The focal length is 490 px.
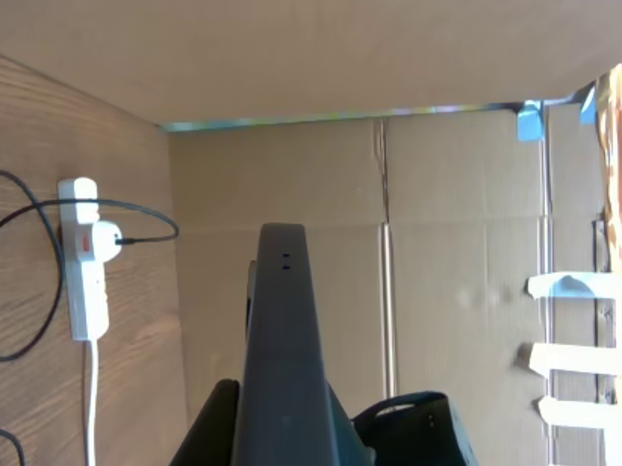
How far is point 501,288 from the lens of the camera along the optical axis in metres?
1.002

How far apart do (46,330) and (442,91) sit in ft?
2.231

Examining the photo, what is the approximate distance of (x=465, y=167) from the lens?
38.90 inches

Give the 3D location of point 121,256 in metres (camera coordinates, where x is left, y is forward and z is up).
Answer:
(0.304, 0.761, -0.038)

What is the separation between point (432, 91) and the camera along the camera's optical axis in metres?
0.814

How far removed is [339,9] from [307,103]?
37.6 centimetres

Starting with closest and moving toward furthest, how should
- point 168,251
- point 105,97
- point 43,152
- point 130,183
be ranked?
point 43,152
point 105,97
point 130,183
point 168,251

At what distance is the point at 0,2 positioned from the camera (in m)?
0.372

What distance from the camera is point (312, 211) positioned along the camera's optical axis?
1014 millimetres

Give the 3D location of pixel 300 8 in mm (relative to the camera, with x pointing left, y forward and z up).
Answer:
(11, 449, 206)

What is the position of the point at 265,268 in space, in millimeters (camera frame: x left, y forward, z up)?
(11, 112, -8)

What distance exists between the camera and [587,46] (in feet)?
2.070

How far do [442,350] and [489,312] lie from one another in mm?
118

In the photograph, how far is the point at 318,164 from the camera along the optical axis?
1.006 metres

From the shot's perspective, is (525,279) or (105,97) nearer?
(105,97)

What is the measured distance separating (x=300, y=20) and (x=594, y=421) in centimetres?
95.9

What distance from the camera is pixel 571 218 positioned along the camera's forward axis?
3.232ft

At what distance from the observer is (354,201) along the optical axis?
100.7 centimetres

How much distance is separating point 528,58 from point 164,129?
2.213 ft

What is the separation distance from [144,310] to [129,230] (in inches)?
5.80

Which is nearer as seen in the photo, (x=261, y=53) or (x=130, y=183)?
(x=261, y=53)

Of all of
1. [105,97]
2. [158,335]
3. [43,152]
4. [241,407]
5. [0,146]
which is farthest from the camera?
[158,335]

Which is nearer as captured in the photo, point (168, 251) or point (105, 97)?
point (105, 97)
